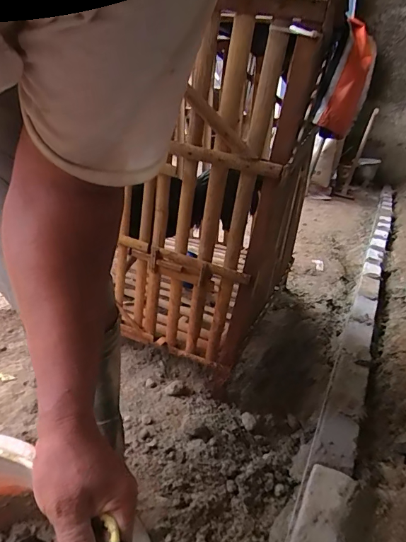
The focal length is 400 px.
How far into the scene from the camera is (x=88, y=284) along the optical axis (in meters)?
0.361

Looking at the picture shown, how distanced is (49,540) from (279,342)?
2.986 ft

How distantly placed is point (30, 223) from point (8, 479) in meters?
0.284

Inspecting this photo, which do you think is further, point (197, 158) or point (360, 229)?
point (360, 229)

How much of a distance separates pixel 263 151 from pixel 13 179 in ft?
1.246

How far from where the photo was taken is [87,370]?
1.130ft

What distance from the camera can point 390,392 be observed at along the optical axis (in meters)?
0.983

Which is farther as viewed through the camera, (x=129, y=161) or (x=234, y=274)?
(x=234, y=274)

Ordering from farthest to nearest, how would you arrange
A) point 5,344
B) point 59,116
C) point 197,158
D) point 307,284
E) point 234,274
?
1. point 307,284
2. point 5,344
3. point 234,274
4. point 197,158
5. point 59,116

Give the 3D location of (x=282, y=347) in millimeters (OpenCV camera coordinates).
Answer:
(252, 241, 1253)

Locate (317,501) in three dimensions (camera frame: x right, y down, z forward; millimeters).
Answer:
(189, 381, 654)

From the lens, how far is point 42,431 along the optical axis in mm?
328

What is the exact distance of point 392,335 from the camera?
4.129 ft

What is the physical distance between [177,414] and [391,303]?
1.067m

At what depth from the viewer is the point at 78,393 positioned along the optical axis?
0.335 m

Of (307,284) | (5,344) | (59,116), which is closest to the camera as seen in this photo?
(59,116)

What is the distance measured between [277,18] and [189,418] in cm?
72.3

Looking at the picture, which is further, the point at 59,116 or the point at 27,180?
the point at 27,180

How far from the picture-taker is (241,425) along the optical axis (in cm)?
90.0

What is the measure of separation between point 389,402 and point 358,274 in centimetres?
85.1

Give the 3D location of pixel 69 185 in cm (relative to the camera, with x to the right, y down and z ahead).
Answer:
(-11.8, -7.5, 34.9)

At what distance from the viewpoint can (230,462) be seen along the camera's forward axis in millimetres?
769

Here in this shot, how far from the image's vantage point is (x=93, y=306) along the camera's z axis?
361 mm
